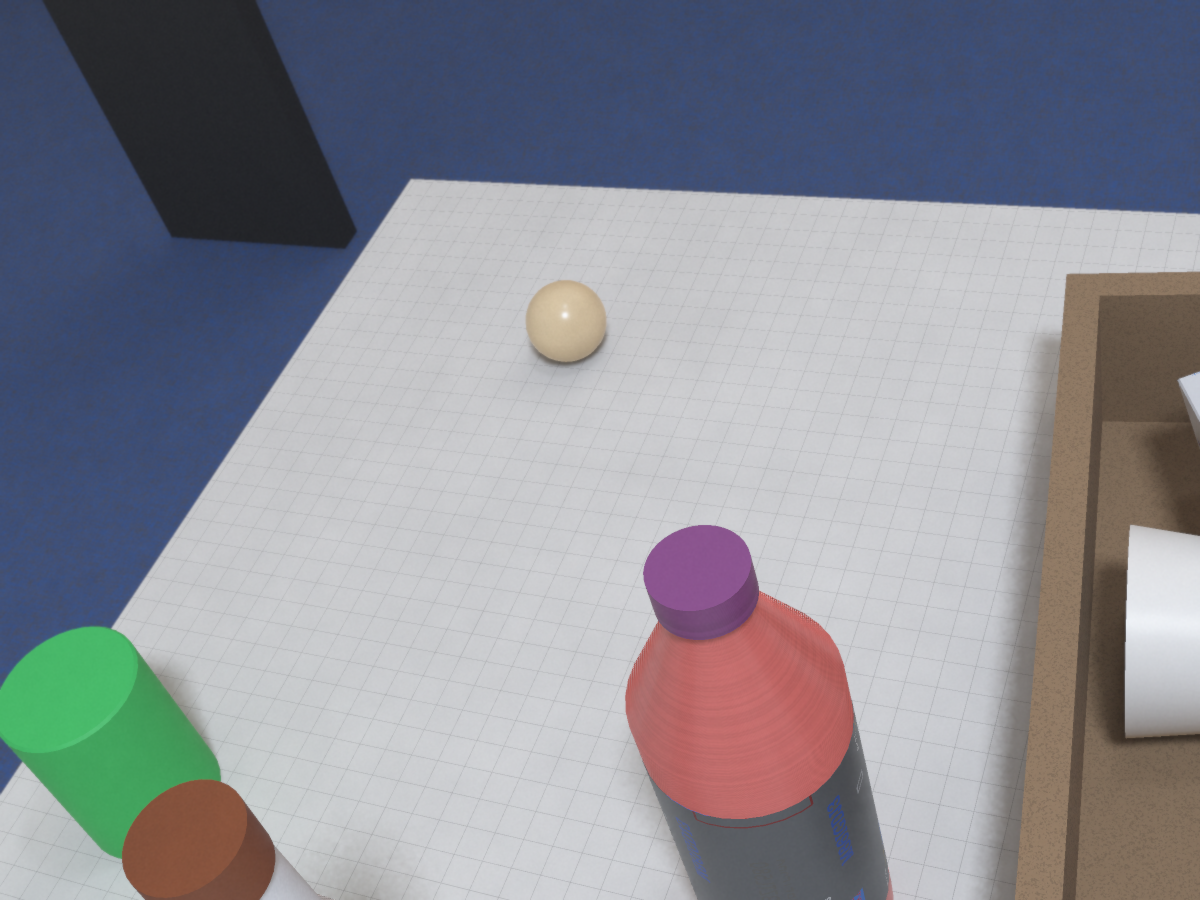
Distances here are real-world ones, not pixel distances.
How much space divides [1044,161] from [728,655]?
1586 millimetres

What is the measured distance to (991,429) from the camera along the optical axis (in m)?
0.70

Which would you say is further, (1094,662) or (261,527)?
(261,527)

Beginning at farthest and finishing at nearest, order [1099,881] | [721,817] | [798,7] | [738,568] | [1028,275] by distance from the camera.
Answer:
[798,7] → [1028,275] → [1099,881] → [721,817] → [738,568]

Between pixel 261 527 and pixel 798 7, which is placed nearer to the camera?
pixel 261 527

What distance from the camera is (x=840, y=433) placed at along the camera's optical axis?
71.8cm

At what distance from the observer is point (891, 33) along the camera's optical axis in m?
2.15

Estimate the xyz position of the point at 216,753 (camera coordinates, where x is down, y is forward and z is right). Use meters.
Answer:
(0.128, 0.677, -0.162)

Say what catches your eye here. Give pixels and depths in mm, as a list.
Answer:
- cylinder [99,730]: 594 mm
- ball [566,320]: 765 mm

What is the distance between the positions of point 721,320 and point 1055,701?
1.059 ft

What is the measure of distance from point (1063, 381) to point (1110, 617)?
0.305 ft

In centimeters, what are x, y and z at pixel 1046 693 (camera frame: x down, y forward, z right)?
(7.8, 51.6, 14.4)

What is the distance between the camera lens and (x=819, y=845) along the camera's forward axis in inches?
19.14

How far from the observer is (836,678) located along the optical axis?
1.528ft

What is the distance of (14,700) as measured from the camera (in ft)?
2.01

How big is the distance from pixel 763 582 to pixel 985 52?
61.96 inches

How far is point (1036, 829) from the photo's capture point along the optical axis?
19.07 inches

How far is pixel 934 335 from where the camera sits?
0.75 meters
